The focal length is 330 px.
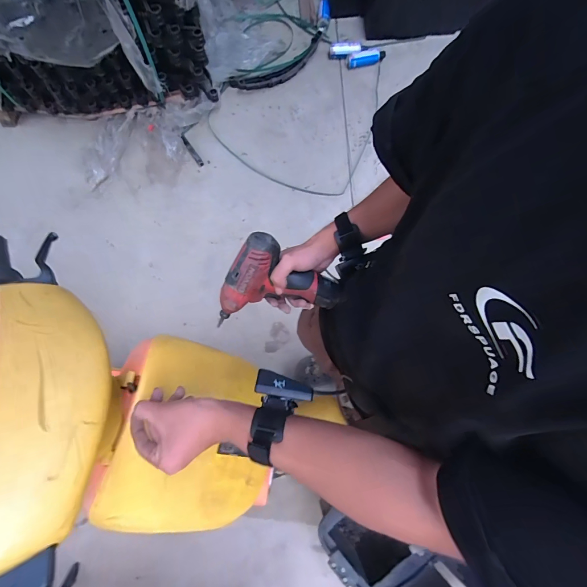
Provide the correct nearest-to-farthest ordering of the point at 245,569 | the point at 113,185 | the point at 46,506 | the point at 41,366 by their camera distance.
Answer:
the point at 46,506
the point at 41,366
the point at 245,569
the point at 113,185

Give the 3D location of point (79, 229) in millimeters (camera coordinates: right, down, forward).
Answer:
(-888, -270, 1298)

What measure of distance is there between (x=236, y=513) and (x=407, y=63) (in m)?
1.752

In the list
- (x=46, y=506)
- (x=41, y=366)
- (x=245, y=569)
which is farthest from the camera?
(x=245, y=569)

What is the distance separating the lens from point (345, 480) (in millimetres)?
329

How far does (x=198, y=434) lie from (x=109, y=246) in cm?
121.1

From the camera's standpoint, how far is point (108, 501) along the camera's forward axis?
1.358ft

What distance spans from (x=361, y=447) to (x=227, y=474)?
34.6cm

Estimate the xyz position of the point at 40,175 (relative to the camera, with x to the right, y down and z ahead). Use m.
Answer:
(-1.119, -0.525, 1.364)

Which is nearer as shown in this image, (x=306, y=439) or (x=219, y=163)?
(x=306, y=439)

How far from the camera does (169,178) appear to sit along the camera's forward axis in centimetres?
144.5

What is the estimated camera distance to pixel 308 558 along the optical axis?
1245mm

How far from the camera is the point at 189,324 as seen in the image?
135.6 centimetres

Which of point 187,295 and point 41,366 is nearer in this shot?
point 41,366

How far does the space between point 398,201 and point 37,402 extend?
0.455m

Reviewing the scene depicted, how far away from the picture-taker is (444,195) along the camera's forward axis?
26.1cm

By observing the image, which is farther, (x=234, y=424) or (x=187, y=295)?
(x=187, y=295)

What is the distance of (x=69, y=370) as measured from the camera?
1.073ft

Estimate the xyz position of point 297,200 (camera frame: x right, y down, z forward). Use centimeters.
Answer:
(1.1, -41.5, 144.5)

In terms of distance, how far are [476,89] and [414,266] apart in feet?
0.446

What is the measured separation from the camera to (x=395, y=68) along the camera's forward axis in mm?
1452

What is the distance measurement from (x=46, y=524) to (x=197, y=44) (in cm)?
147.1

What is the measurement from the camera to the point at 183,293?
1368 millimetres
